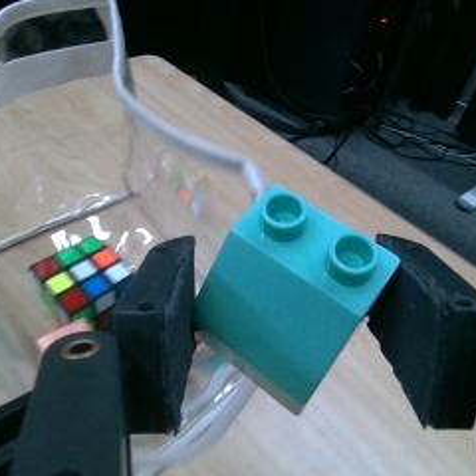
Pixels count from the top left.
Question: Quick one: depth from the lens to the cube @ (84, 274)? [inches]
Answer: 12.3 in

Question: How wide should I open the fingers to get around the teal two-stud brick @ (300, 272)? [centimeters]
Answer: 2.8 cm

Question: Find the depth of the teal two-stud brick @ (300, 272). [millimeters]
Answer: 75 mm

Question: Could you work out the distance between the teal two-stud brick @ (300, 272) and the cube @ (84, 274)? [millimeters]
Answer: 269 mm

